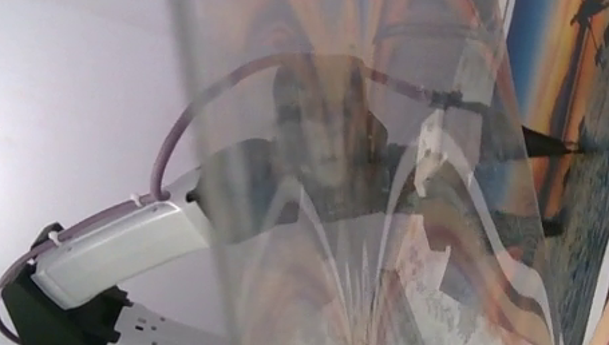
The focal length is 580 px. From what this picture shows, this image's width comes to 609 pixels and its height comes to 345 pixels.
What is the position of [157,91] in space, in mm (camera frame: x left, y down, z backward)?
(208, -115, -847)

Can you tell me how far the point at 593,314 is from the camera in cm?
35.0

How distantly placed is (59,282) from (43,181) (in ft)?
1.266

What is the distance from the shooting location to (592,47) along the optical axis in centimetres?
43.8

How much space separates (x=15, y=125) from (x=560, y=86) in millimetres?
736

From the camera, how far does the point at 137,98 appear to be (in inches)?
33.46

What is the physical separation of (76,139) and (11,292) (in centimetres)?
37.4

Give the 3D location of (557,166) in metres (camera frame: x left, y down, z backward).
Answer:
(-0.204, -0.005, -0.447)

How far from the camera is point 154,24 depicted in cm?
82.0

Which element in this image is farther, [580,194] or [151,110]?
[151,110]

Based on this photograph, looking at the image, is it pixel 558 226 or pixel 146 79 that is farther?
pixel 146 79

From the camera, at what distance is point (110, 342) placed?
58.1 centimetres

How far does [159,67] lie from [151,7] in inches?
3.20

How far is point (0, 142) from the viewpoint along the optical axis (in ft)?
2.831

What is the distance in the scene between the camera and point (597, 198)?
38.0 cm

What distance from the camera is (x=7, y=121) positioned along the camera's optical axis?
33.66 inches
